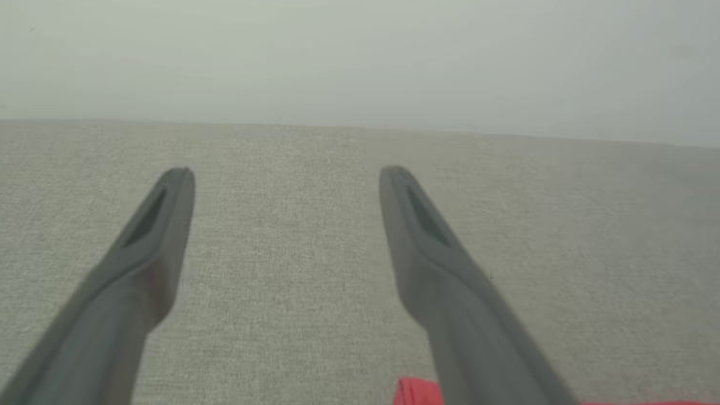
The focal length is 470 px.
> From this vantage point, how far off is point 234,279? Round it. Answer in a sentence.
The camera is 28 cm from point 234,279.
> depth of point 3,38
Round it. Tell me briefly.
Approximately 53 cm.
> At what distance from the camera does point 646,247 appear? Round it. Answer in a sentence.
The depth is 35 cm.
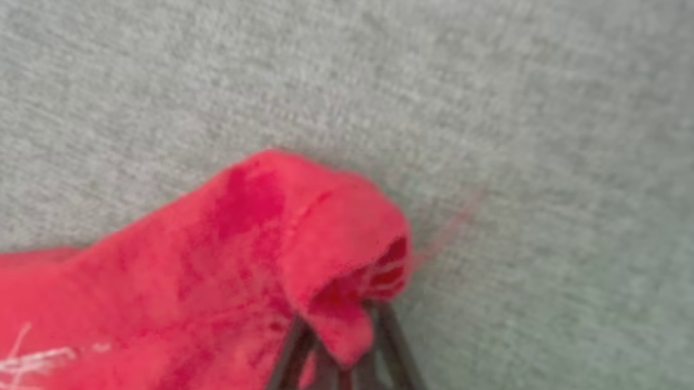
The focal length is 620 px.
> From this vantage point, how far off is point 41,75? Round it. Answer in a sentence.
The camera is 11 cm from point 41,75.
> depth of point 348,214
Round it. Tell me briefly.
Approximately 8 cm.
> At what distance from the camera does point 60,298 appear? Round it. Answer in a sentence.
The depth is 10 cm.
